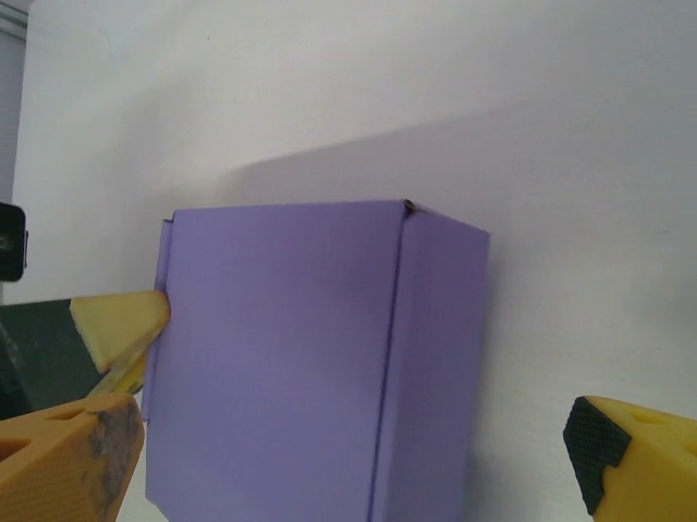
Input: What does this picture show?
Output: It shows a closed purple box on a white surface, with yellow and orange gripper parts at the sides of the view.
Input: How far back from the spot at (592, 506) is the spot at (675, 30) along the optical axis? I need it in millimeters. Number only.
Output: 33
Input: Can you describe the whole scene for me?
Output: A purple cardboard box sits on a plain white surface and casts a soft shadow behind it. Yellow and orange gripper fingers with dark patches come in from the left and right edges. A small part of a black object shows at the far left.
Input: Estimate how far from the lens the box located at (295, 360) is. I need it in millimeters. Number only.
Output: 138
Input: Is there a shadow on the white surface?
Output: Yes, a soft grey shadow falls across it.
